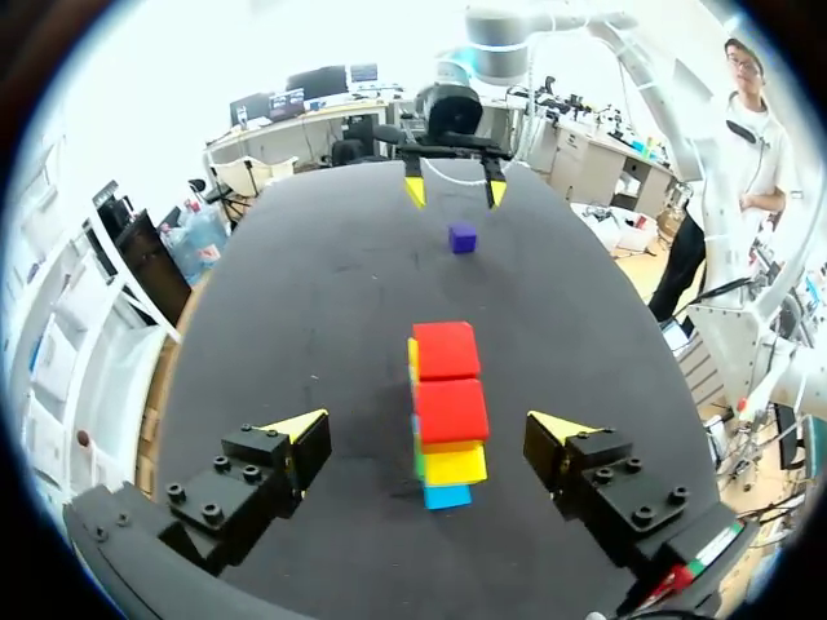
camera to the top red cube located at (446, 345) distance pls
Estimated at 137 mm.
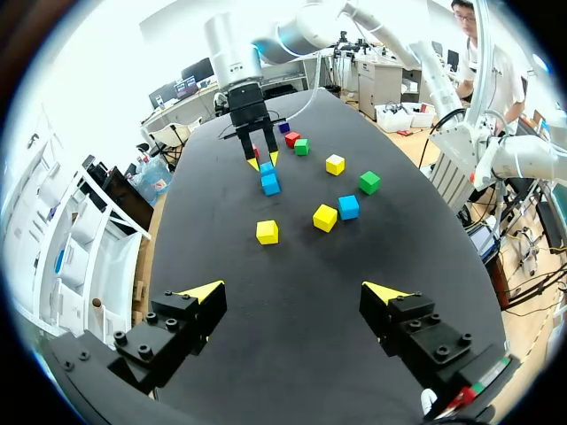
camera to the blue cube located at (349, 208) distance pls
Estimated at 305 mm.
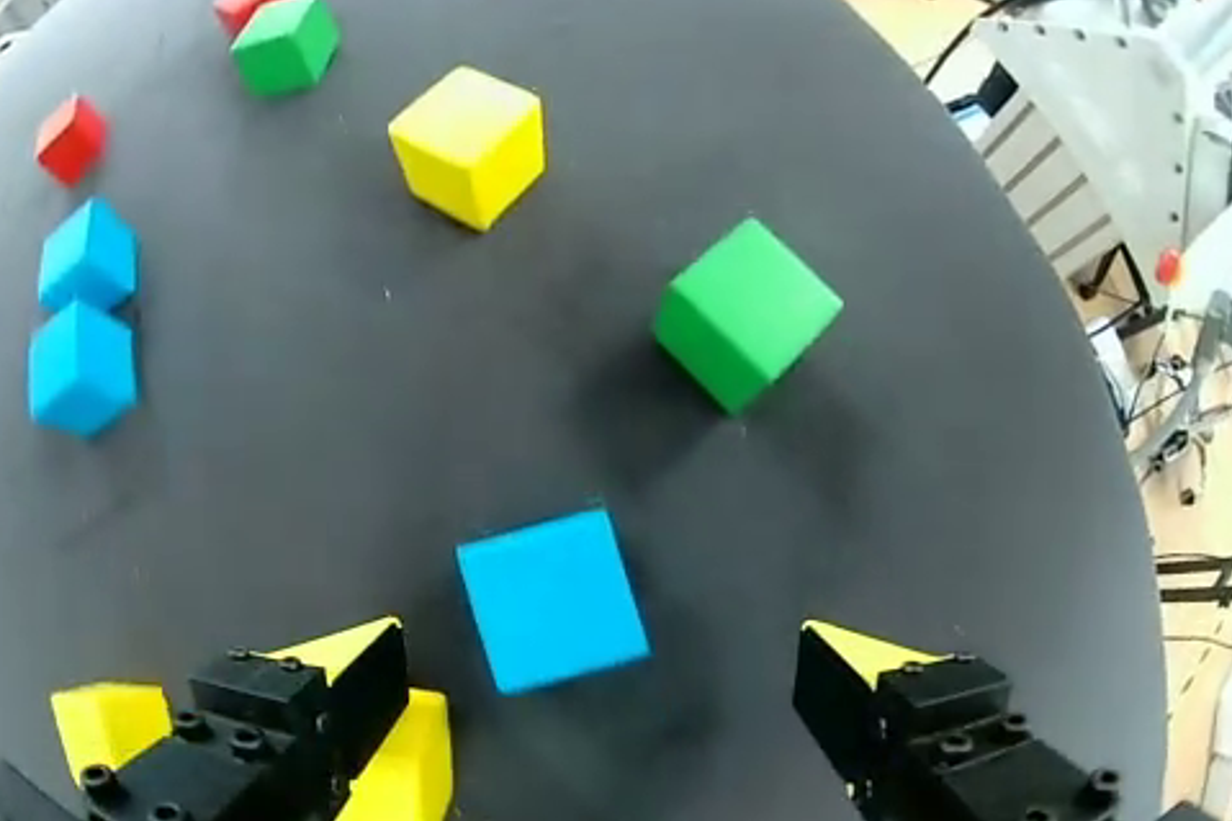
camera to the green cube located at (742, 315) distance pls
Estimated at 111 mm.
